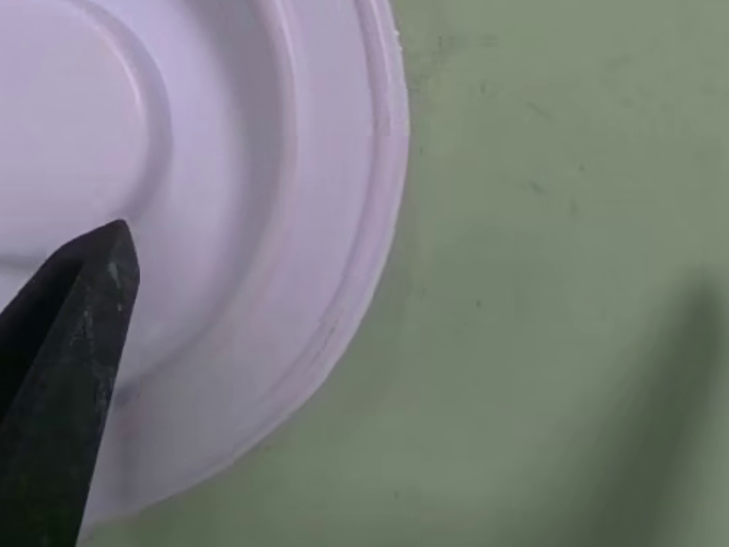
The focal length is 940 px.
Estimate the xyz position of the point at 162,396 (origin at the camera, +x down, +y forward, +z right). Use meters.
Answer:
(0.016, 0.125, -0.026)

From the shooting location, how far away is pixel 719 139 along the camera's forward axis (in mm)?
147

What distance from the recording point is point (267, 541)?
0.16 metres

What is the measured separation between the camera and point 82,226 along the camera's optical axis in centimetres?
13.3

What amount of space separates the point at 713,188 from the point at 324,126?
0.223 ft

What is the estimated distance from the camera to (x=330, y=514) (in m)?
0.16

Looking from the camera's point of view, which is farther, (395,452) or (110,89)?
(395,452)

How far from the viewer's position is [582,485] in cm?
15.5

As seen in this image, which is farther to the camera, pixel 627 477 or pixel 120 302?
pixel 627 477

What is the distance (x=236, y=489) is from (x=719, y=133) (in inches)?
3.87

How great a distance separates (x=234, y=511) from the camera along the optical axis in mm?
160

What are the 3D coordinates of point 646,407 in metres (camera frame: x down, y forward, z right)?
(0.022, 0.153, 0.047)

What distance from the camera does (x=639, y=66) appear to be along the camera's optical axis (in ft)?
0.48

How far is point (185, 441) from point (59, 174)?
4.1cm

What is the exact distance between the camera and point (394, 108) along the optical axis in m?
0.12

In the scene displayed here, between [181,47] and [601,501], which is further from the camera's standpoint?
[601,501]

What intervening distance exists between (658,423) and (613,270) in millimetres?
27

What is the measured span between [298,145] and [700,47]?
0.07m

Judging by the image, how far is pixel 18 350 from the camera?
9.7cm

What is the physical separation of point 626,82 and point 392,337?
0.06 m

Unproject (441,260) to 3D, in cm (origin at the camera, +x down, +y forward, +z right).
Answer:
(-0.2, 15.2, 1.3)
